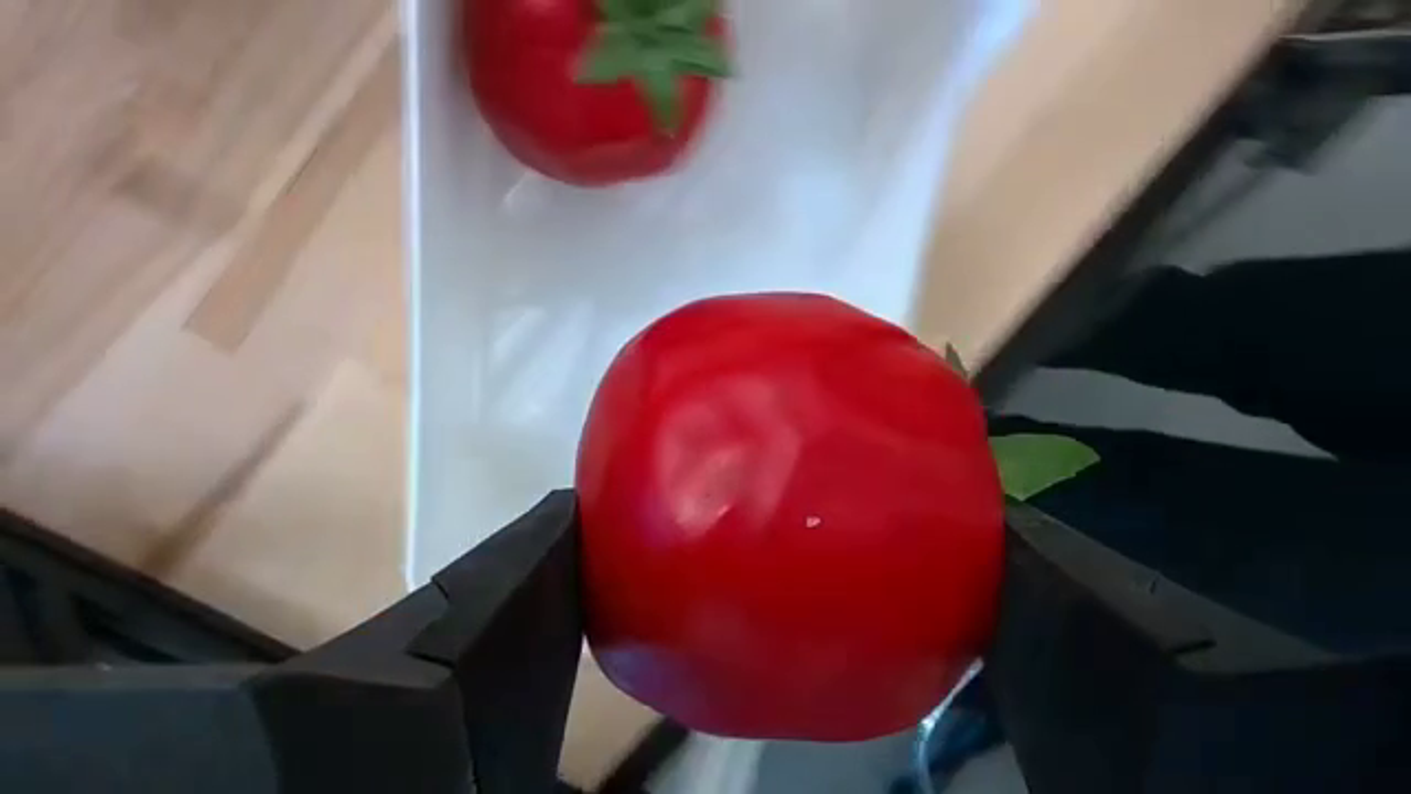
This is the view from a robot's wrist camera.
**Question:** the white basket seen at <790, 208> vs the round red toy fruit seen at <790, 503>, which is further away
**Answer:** the white basket

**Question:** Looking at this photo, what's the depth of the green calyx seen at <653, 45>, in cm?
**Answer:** ~16.6 centimetres

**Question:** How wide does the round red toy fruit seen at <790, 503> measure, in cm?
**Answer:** ~5.2 centimetres

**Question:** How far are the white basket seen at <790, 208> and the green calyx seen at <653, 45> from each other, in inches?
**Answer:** ~3.7 inches

